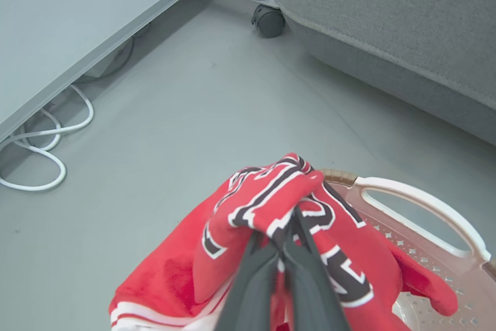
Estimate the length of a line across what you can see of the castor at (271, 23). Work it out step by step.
Physical span ≈ 6.5 cm
Endpoints: (252, 17), (284, 27)
Span in pixels = sqrt((284 - 252)^2 + (27 - 17)^2) = 34 px
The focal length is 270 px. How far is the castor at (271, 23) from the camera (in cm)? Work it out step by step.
Depth = focal length * physical span / span in pixels = 270 * 6.5 / 34 = 51.6 cm
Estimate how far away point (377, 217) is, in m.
0.24
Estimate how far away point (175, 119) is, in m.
0.47
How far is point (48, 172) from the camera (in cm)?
42.5
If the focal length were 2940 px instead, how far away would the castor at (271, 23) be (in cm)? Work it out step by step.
Depth = focal length * physical span / span in pixels = 2940 * 6.5 / 34 = 562.1 cm
